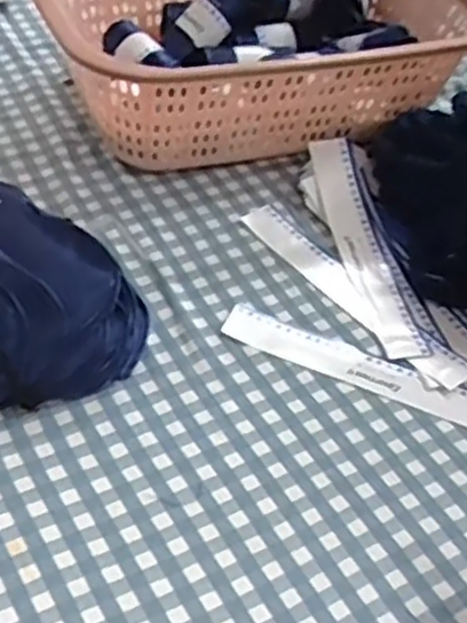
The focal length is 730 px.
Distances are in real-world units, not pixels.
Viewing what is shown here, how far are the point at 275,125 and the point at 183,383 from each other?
0.838 feet

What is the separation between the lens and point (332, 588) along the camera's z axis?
40.0 centimetres

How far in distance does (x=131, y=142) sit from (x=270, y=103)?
0.114 m

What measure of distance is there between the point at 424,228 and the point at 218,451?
0.825 feet

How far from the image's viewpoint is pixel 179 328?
0.525 metres

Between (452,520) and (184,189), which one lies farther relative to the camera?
(184,189)

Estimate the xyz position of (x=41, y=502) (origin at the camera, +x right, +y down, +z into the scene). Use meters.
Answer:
(-0.113, 0.112, 0.413)

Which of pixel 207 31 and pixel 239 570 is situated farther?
pixel 207 31

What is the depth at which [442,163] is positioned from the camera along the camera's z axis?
1.890ft

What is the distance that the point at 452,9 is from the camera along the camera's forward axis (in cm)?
71.2

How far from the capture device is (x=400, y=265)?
0.595m

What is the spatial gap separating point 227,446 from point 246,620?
0.115 metres

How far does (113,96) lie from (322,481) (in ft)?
1.082

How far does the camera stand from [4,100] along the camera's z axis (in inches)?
27.44

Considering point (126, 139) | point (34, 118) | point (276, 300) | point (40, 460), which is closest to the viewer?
point (40, 460)

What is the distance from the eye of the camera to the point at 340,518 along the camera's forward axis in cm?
43.5

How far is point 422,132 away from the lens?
607 mm

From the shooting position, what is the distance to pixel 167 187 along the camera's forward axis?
2.086 ft

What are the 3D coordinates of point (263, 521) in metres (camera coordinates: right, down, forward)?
(0.018, 0.125, 0.425)

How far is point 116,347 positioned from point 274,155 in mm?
277

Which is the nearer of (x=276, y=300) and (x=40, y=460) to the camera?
(x=40, y=460)

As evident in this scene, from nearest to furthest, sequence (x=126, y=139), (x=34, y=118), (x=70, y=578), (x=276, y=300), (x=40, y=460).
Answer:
(x=70, y=578) < (x=40, y=460) < (x=276, y=300) < (x=126, y=139) < (x=34, y=118)

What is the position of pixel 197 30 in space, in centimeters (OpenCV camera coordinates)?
(-3.5, -24.9, 71.3)
